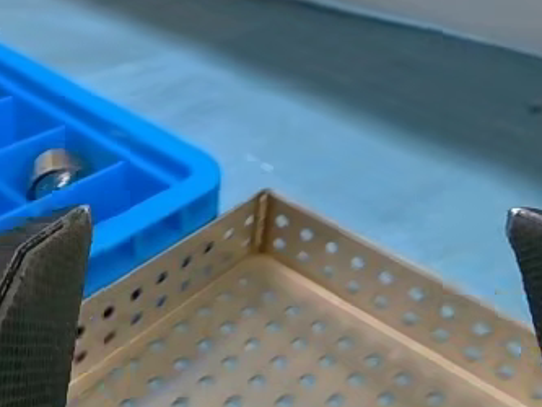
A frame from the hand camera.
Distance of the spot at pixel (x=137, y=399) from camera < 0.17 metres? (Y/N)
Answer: N
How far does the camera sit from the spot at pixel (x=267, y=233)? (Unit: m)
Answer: 0.335
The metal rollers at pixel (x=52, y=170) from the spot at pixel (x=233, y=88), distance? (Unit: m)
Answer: 0.215
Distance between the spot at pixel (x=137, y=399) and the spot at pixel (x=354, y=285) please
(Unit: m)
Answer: 0.115
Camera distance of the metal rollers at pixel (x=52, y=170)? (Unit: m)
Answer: 0.320
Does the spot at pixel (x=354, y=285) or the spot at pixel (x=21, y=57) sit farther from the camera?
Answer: spot at pixel (x=21, y=57)
